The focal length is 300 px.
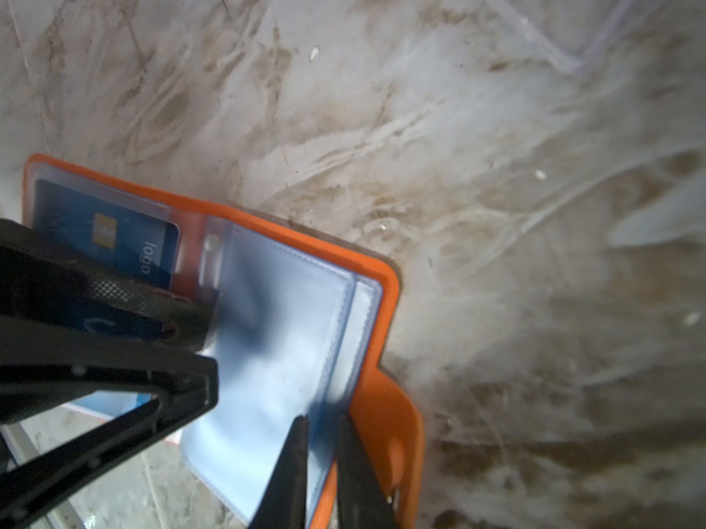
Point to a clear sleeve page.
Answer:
[280,321]

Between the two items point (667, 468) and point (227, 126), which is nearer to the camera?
point (667, 468)

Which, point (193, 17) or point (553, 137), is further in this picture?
point (193, 17)

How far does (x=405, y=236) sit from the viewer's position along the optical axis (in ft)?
0.293

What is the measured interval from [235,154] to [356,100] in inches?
1.99

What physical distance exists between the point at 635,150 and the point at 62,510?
0.324 m

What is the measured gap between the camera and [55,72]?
157mm

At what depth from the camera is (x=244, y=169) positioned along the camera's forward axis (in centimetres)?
11.0

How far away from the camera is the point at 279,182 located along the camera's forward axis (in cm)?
10.4

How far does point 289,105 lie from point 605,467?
128 mm

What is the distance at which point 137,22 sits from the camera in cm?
12.9

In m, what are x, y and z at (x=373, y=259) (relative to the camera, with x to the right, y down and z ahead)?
(0.006, -0.001, 0.092)

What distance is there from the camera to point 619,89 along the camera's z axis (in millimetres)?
71

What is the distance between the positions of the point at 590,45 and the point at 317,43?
73mm

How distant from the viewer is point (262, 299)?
10.3 centimetres

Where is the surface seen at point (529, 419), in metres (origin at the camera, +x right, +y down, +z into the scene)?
(0.044, 0.037, 0.080)

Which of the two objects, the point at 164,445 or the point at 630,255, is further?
the point at 164,445

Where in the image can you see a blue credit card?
[73, 221]

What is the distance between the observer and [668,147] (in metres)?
0.069
